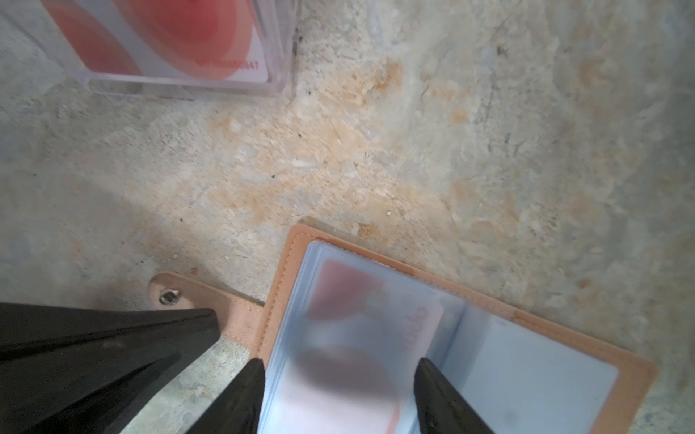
Prompt: Estimate the distance between the camera and the point at [589, 412]. [millimeters] A rough figure will do. Answer in JSON.
Response: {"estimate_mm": 106}

Prompt: Depth reading at the point at [551, 341]? [millimeters] A rough figure will do. Answer in JSON.
Response: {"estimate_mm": 106}

Prompt: depth from camera for the point at [588, 149]
[millimeters] A rough figure will do. Answer in JSON.
Response: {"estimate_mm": 101}

Prompt: Find the depth of the point at [382, 395]. [millimeters] A rough figure will do. Answer in JSON.
Response: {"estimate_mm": 115}

